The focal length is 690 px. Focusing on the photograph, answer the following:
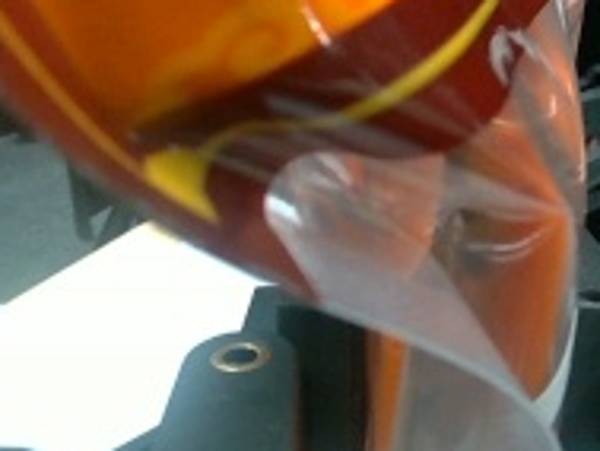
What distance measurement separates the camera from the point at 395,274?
68 mm

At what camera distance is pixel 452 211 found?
0.068 metres

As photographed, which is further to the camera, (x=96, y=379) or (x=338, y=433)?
(x=96, y=379)

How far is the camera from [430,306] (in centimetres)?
6.7

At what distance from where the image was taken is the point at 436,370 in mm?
70

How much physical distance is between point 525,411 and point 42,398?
0.411 metres

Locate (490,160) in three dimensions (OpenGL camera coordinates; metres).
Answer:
(0.019, 0.006, -0.068)

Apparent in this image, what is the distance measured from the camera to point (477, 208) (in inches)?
2.67

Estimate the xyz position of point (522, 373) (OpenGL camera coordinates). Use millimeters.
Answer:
(24, -16, -71)

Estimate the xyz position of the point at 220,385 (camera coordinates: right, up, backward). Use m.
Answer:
(-0.008, -0.017, -0.073)

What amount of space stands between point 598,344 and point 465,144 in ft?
0.104

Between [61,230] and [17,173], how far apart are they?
1.540 feet

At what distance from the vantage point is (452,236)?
0.068 meters

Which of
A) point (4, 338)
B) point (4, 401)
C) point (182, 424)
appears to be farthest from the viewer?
point (4, 338)

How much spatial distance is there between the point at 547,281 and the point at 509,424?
16 mm

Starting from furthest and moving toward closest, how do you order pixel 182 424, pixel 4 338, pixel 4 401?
pixel 4 338, pixel 4 401, pixel 182 424

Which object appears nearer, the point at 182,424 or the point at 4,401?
the point at 182,424

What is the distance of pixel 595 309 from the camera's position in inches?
3.04

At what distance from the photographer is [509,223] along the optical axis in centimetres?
6.8

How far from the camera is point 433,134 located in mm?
66

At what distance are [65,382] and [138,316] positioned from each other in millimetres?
78

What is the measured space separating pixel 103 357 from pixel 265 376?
418 millimetres
